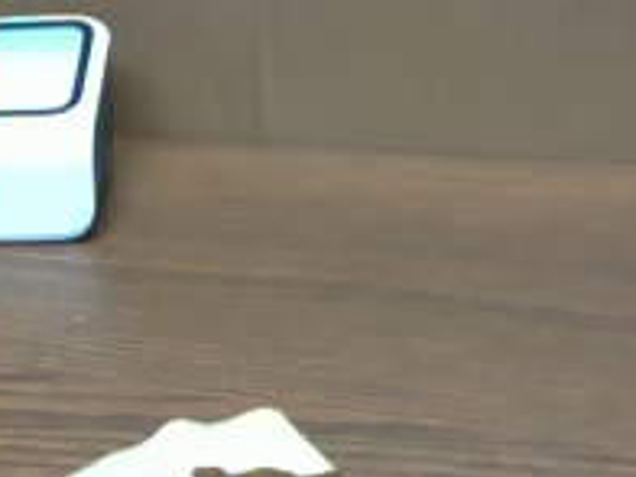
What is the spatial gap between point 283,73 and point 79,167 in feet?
0.548

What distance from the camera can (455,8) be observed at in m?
0.607

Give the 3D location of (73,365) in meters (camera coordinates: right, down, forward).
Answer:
(-0.106, 0.054, 0.446)

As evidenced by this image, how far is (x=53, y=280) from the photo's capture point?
511 mm

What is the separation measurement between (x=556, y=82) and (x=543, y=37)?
0.091 ft

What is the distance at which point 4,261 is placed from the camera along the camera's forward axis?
527 mm

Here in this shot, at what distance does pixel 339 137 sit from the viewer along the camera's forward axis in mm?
657

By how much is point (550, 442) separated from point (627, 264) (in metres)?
0.148

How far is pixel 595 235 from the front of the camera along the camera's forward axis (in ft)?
1.812

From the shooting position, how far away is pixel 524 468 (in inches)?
15.46

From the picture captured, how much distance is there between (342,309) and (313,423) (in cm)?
8.4

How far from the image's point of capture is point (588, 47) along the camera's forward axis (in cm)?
60.3

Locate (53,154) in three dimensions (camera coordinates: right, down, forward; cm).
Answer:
(-13.5, -4.3, 52.2)

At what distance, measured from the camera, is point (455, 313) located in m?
0.486

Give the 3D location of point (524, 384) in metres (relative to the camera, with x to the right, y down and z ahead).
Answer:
(0.080, 0.058, 0.439)

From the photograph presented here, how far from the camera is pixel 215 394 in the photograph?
1.415 ft
